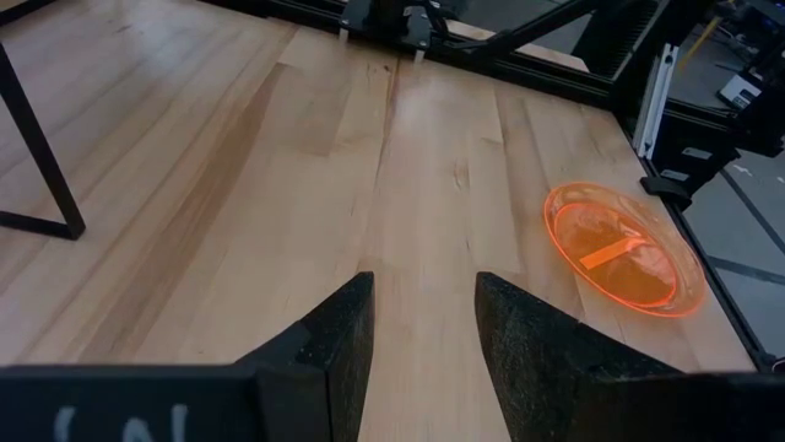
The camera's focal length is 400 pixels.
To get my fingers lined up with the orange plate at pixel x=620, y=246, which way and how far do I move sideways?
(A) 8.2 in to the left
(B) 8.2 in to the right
(B) 8.2 in to the right

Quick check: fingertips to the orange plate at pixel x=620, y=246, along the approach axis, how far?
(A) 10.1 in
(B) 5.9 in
(A) 10.1 in

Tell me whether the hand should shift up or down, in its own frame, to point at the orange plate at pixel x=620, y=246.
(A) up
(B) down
(B) down

